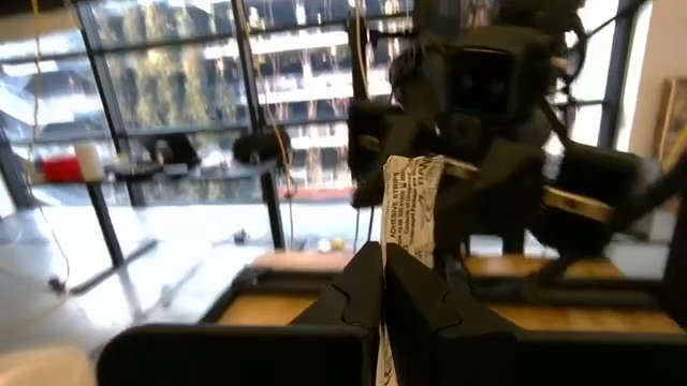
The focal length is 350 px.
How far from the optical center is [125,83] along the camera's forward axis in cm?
334.7

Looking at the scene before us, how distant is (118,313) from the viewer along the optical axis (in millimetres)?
2114

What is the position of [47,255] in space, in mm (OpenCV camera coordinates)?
(-2570, 510, 2956)

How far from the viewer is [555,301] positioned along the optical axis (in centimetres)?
55.8

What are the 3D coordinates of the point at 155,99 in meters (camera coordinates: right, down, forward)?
(-1.868, -0.951, 3.366)

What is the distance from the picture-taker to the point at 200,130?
3.410 m

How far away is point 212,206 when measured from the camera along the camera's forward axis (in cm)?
358.9

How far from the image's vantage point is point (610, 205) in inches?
7.20

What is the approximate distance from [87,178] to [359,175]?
2.452 meters

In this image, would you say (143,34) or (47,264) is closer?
(47,264)

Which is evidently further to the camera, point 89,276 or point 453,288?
point 89,276

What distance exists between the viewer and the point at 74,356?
0.243 meters

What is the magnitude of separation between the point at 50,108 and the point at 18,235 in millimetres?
1326

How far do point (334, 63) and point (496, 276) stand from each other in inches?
108.83

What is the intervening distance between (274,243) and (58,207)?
291.5 centimetres

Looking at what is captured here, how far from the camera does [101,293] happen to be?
2.351 metres
